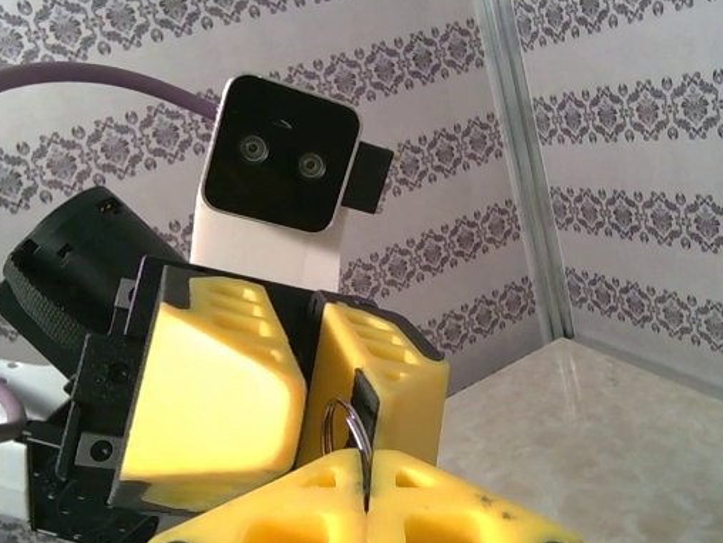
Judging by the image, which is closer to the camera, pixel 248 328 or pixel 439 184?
pixel 248 328

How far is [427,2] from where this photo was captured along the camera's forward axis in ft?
2.50

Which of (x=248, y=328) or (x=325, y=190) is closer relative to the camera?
(x=248, y=328)

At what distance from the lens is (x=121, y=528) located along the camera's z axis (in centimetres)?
25.2

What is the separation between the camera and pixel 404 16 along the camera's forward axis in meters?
0.75

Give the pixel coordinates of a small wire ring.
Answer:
[343,425]

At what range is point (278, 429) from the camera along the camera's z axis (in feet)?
0.32

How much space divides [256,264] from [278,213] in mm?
21

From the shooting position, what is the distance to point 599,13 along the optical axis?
65.8 cm

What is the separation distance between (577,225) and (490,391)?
10.93 inches

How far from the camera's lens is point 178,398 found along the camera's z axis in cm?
10.6

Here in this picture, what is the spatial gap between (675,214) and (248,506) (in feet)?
2.37

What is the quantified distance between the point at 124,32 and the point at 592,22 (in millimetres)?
551

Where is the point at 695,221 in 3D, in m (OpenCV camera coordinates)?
(0.391, -0.058, 0.647)

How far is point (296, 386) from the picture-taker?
9.8 centimetres

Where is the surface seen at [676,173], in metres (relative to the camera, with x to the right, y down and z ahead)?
(0.368, -0.115, 0.646)

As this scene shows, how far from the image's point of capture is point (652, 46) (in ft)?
2.02

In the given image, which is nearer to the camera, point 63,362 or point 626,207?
point 63,362
